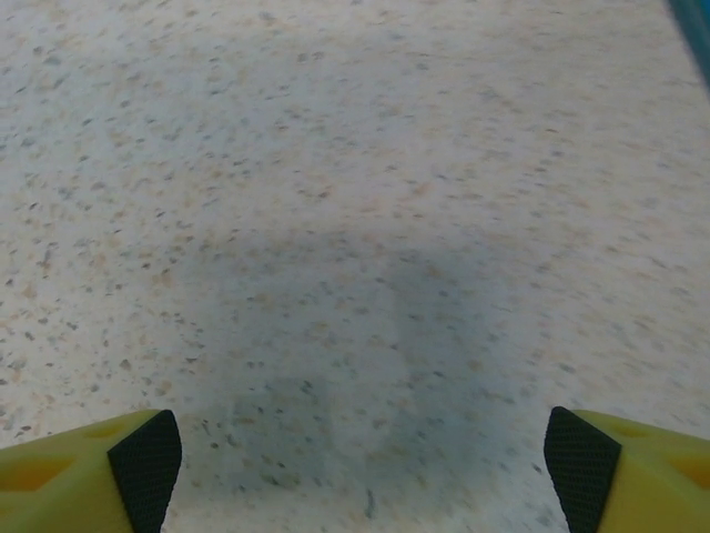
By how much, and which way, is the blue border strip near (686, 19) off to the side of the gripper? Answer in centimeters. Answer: Right 17.2 cm.
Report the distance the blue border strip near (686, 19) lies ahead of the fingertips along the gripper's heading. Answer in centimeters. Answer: Around 19.6 cm.
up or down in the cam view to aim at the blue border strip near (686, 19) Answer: Up.
